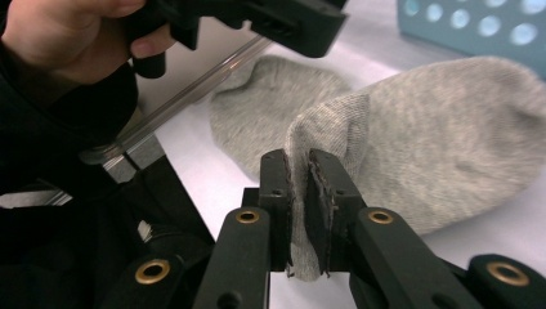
Q: Is pixel (115,242) or is pixel (139,27) the farther one from the camera? Format: JSON
A: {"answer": "pixel (115,242)"}
Q: Is pixel (76,48) or is pixel (298,287) the farther one from the camera? Format: JSON
A: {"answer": "pixel (76,48)"}
Q: Is pixel (344,237) or is pixel (241,144) the farther one from the camera? Format: JSON
A: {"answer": "pixel (241,144)"}
Q: Distance of pixel (162,107) from camera < 15 centimetres? Format: JSON
A: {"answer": false}
